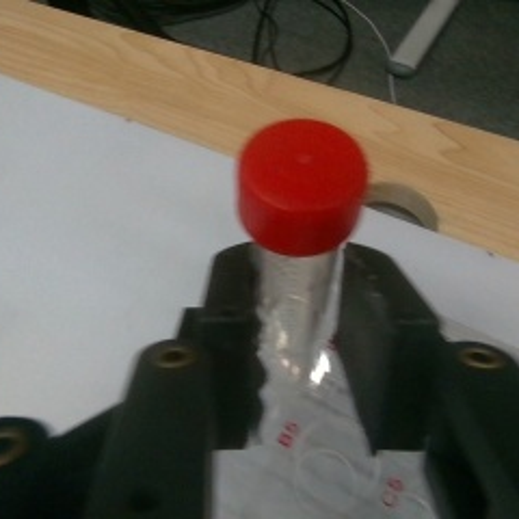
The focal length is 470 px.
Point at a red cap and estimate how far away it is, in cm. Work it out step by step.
Location: (301, 176)
Edges: (302, 120), (302, 256)
Apparent span = 256 - 120 = 136 px
Physical span ≈ 1.9 cm
Distance = focal length · physical span / apparent span = 470 · 1.9 / 136 = 6.6 cm
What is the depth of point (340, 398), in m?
0.17
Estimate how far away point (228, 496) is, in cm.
15.9
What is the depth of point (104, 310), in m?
0.20
